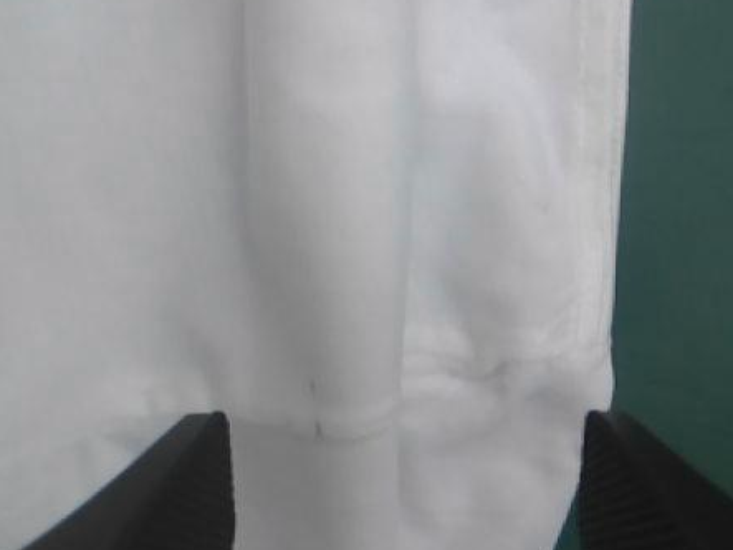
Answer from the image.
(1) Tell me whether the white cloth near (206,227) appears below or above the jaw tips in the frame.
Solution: above
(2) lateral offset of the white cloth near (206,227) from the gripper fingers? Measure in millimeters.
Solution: 44 millimeters left
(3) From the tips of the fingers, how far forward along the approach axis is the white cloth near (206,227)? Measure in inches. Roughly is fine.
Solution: 3 inches
